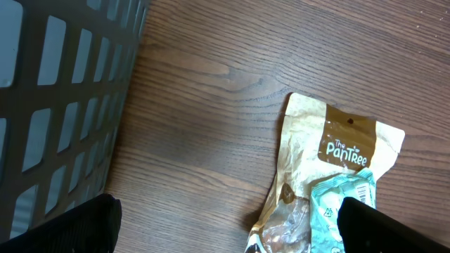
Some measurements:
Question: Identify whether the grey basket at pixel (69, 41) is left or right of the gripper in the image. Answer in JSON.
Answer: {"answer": "left"}

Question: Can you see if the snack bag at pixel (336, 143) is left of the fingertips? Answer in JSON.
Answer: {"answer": false}

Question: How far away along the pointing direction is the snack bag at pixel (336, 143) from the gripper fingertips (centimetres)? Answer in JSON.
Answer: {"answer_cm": 14.5}

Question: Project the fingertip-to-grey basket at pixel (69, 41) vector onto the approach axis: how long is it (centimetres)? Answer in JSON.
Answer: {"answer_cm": 4.2}

